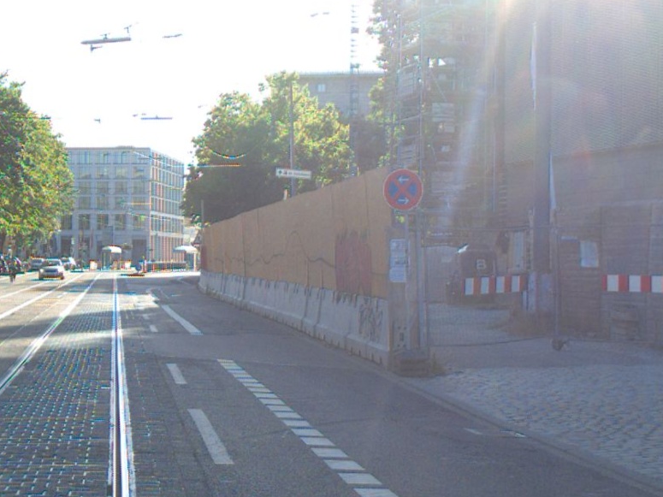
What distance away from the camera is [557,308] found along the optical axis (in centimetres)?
2406

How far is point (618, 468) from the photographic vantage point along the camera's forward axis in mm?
11717

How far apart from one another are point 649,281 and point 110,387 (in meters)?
9.97

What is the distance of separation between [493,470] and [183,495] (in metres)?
2.93

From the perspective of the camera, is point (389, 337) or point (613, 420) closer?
point (613, 420)

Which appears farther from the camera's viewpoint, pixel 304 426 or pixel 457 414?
pixel 457 414

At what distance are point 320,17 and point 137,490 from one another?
66.1 ft

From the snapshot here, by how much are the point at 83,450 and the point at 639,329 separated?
17.1 m

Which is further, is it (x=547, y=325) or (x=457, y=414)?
(x=547, y=325)

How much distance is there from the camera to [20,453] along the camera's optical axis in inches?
411

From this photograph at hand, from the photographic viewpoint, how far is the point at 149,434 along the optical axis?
11848 millimetres

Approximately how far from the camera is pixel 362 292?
81.5 feet

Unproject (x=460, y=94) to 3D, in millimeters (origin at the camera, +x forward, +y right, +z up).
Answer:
(61415, 5548, 6406)

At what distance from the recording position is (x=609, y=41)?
173 ft

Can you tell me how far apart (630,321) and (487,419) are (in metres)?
11.2

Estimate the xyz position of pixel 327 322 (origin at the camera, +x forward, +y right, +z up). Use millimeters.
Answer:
(28636, -101, -1439)

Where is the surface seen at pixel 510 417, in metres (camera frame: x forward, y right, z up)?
(15.55, 1.95, -1.77)

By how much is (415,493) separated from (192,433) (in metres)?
3.28

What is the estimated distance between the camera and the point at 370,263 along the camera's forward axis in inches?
940

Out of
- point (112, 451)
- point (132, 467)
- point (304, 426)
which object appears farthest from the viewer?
point (304, 426)

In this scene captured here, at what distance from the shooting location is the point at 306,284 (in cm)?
3192

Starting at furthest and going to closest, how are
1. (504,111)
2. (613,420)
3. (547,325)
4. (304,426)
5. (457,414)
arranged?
(504,111) > (547,325) > (457,414) > (613,420) > (304,426)

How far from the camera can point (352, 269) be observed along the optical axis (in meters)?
25.9
